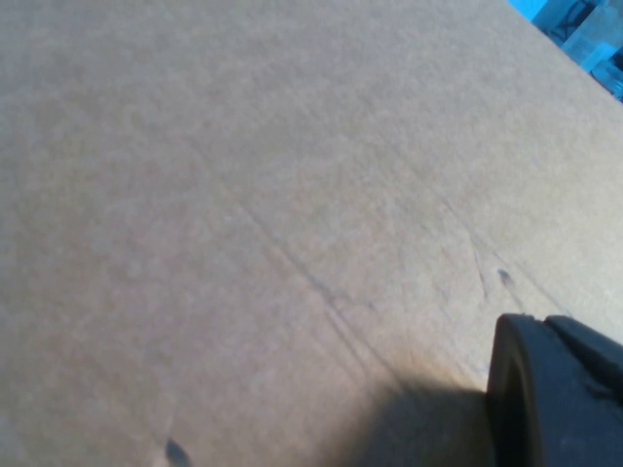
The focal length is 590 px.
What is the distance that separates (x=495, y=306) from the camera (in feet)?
0.437

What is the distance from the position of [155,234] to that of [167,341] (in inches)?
0.79

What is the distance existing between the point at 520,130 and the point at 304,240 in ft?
0.324

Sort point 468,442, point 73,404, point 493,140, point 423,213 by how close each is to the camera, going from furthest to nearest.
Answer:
point 493,140, point 423,213, point 468,442, point 73,404

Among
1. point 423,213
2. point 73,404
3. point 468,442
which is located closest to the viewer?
point 73,404

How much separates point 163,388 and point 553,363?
2.43 inches

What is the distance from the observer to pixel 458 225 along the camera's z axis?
0.144 m

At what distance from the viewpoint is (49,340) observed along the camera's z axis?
8.6 cm

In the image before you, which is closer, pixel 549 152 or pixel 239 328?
pixel 239 328

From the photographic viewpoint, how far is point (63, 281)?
0.301ft

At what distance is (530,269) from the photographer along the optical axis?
14.7 centimetres

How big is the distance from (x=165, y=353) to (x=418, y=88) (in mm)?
113

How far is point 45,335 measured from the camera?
86 millimetres

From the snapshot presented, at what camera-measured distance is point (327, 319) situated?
110mm

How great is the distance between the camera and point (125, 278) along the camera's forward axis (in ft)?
0.317

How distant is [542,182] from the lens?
0.173 meters

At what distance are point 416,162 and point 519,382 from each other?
71 mm

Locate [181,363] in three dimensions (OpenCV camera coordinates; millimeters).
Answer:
(-21, 20, 93)

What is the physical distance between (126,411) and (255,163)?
0.191 ft

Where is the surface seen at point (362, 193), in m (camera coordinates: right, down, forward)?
(0.011, -0.010, 0.135)

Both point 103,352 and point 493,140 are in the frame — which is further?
point 493,140

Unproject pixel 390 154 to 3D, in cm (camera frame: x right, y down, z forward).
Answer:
(1.9, -2.1, 14.8)

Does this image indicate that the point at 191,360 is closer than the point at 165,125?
Yes
